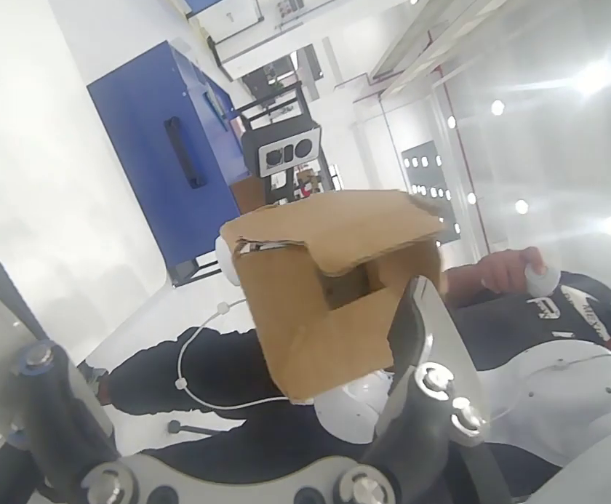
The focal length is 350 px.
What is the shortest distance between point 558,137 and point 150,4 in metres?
5.562

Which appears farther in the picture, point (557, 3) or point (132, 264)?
point (557, 3)

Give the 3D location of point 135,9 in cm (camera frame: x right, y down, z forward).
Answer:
(-157.2, -230.0, 302.5)

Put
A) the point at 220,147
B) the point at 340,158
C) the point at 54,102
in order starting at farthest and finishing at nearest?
the point at 340,158
the point at 220,147
the point at 54,102

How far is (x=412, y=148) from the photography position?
729.1 cm

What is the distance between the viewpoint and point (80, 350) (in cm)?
35.2

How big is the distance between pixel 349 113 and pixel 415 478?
25.529 feet

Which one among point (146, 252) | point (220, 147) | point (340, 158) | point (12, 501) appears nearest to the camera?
point (12, 501)

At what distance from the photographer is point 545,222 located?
231.06 inches

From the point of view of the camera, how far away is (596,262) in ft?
17.218

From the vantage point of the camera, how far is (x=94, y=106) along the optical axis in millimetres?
553

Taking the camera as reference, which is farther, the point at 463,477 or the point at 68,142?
the point at 68,142

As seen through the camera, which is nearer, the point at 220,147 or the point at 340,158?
the point at 220,147

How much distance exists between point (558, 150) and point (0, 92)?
21.199 feet

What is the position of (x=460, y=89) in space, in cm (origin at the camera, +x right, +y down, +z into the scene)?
(273.9, -289.7, 673.6)

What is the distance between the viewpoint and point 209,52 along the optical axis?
5403 mm

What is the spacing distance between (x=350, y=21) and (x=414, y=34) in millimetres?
1675

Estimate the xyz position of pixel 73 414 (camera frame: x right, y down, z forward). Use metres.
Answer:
(-0.047, 0.033, 0.061)

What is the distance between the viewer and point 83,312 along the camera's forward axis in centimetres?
37.5

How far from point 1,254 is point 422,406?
38.5cm

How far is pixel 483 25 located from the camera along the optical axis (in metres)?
5.990

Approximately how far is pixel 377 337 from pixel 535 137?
6.675 metres

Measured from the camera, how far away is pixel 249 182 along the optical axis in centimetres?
78.0
